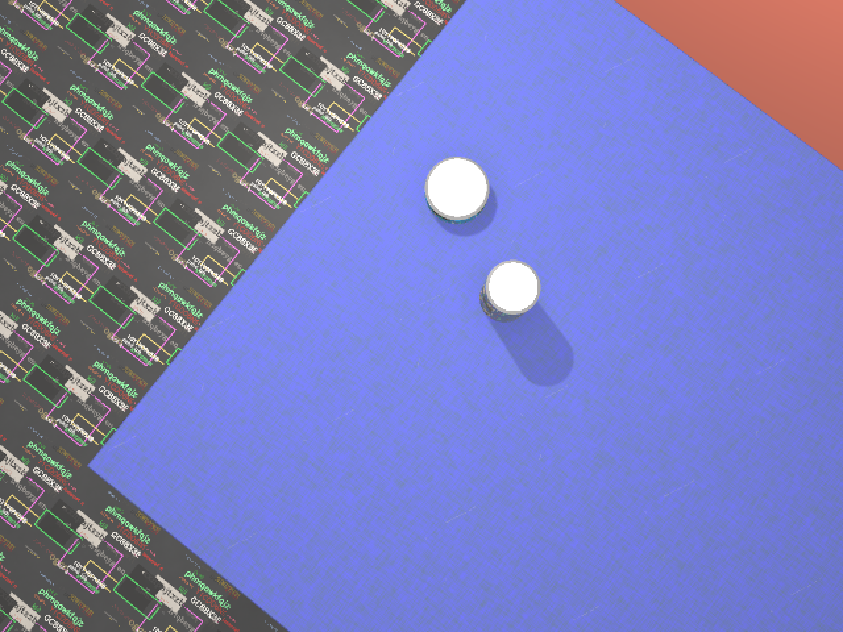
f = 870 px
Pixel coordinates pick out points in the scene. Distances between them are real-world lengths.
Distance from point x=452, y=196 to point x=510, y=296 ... 0.179 m
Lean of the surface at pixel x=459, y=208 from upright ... 89°
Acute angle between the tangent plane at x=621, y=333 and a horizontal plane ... 0°
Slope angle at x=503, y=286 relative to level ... 0°
